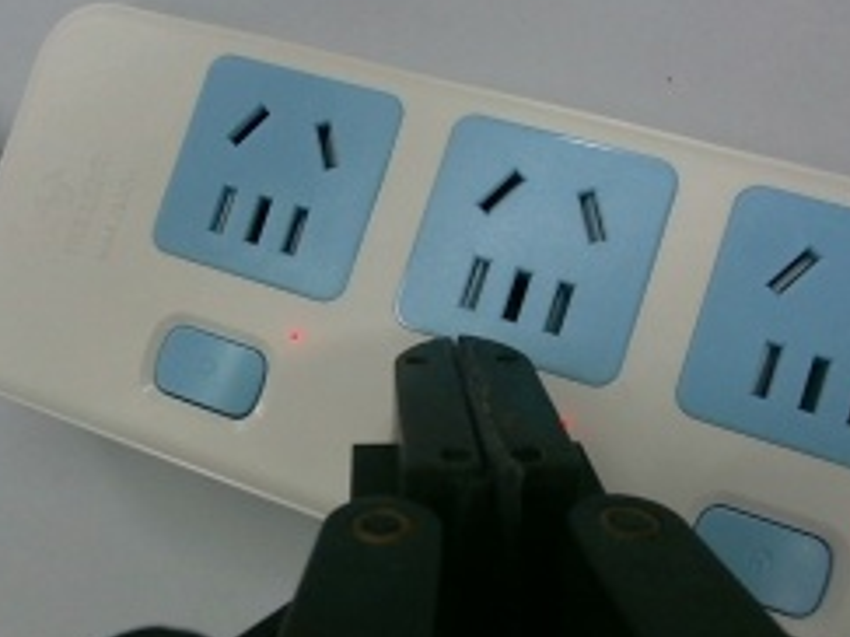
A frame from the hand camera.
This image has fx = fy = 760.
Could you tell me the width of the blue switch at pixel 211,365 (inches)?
0.4 in

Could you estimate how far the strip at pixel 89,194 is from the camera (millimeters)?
127 mm

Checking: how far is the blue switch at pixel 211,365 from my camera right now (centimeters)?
11.9 cm

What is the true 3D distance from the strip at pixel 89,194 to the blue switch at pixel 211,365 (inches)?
1.5 in

